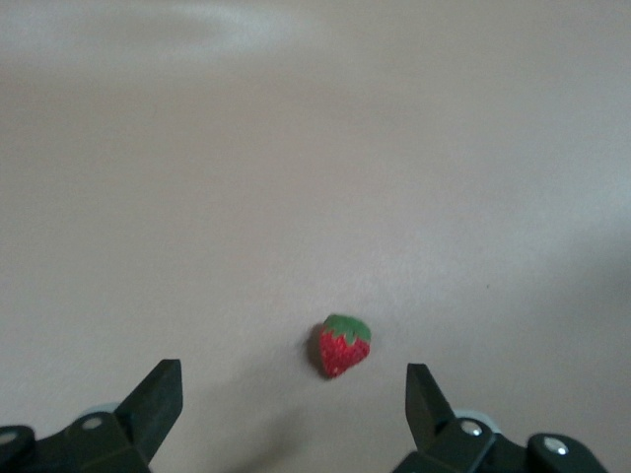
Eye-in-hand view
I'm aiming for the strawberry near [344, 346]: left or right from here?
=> right
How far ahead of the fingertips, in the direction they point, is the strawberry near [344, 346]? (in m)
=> 0.050
